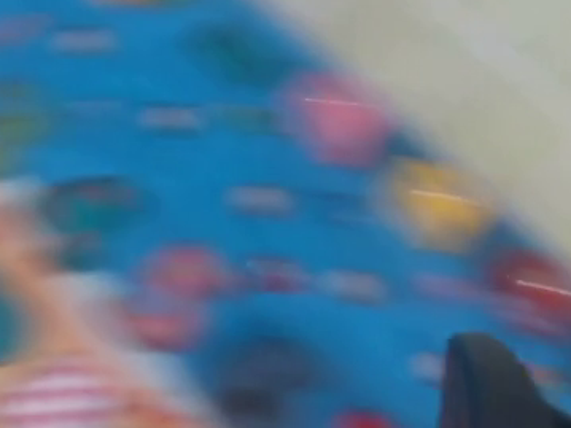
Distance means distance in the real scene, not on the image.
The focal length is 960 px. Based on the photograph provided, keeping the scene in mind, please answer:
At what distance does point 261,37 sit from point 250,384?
4.75 inches

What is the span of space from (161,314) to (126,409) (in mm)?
32

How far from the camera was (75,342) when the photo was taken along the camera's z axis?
0.308 m

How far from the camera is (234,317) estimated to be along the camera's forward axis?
12.25 inches

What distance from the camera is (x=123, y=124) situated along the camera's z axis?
0.327 m

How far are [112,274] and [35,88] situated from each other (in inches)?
2.83

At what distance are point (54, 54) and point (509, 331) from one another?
179 mm

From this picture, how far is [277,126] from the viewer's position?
328 millimetres

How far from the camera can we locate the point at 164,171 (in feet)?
1.061

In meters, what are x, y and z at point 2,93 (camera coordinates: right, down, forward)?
(-0.098, -0.042, 0.329)

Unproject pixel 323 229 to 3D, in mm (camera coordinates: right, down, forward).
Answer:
(13, 5, 319)

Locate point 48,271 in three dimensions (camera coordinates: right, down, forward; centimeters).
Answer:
(-7.8, 1.9, 31.4)

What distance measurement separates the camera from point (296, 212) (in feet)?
1.053

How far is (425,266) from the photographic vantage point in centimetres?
31.5

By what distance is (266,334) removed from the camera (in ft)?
1.016

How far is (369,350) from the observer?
12.14 inches

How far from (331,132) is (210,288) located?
67 mm

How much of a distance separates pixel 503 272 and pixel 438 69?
0.075m
